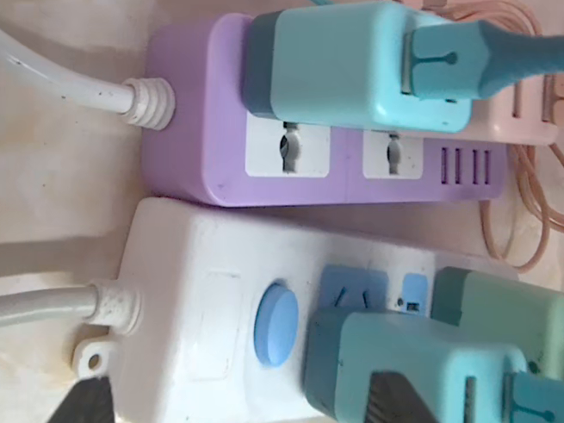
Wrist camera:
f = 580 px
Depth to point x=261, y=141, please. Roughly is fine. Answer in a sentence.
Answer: I'd say 16 centimetres.
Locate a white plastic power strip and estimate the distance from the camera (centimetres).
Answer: x=169, y=307, 15 centimetres
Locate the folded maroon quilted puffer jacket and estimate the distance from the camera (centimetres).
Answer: I can't answer that: there isn't a folded maroon quilted puffer jacket in the photo.
